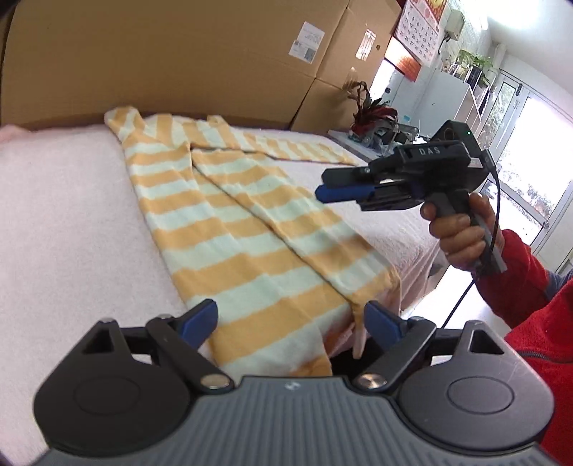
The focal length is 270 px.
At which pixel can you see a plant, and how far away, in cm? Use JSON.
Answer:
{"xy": [372, 111], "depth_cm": 70.0}

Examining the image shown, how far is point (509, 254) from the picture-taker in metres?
0.243

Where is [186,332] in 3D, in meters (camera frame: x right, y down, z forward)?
(-0.047, 0.041, 0.106)

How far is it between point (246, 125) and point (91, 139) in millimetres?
359

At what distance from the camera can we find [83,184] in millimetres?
215

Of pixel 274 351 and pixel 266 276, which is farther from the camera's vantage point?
pixel 266 276

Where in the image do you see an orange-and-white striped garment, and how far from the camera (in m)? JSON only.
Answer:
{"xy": [251, 229], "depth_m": 0.251}

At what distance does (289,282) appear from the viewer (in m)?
0.215

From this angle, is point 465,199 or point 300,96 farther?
point 300,96

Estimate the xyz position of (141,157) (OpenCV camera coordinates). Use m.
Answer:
(-0.182, -0.096, 0.270)

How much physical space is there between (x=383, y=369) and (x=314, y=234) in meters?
0.212

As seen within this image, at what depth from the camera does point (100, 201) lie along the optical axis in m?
0.209

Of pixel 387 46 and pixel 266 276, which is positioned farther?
pixel 387 46

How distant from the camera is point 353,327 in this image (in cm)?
21.9

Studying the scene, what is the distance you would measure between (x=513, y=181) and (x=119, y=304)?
2551mm

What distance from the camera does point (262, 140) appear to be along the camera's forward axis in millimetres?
454

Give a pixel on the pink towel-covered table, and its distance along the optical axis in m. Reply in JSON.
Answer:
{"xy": [72, 215], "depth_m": 0.180}

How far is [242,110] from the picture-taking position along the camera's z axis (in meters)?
0.533

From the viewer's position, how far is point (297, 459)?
37 mm

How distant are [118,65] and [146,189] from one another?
10.64 inches
